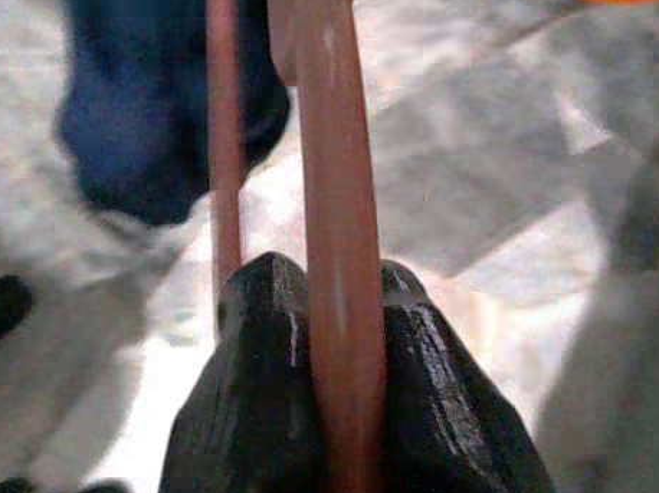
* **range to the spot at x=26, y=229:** 783 mm
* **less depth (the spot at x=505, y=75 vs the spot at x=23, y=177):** the spot at x=23, y=177
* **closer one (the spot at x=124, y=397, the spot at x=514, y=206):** the spot at x=124, y=397
